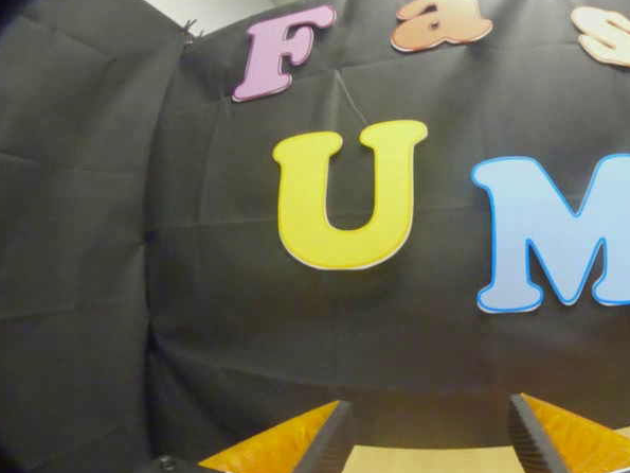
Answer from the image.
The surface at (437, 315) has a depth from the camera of 0.597 m.
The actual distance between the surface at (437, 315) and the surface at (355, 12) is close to 0.884 m.
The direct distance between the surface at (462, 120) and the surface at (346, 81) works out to 0.287 m.
